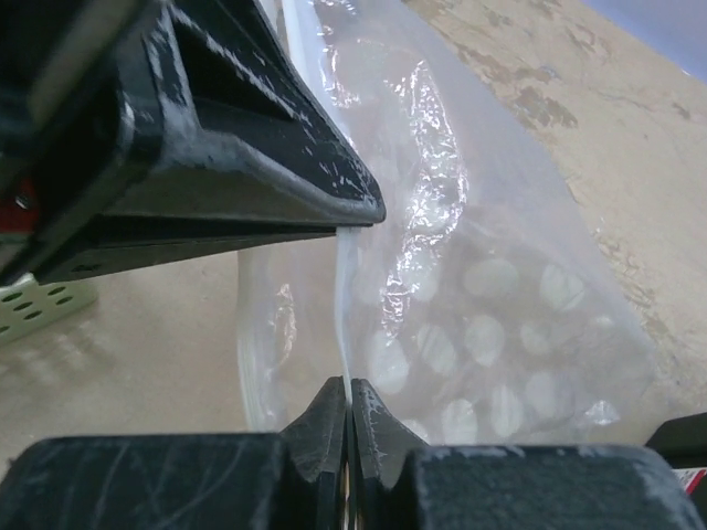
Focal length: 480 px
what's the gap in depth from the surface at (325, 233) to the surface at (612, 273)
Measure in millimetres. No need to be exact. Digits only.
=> 242
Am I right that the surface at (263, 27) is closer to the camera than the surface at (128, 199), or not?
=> No.
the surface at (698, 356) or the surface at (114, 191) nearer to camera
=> surface at (114, 191)
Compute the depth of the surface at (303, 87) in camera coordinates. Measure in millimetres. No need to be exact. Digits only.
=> 115
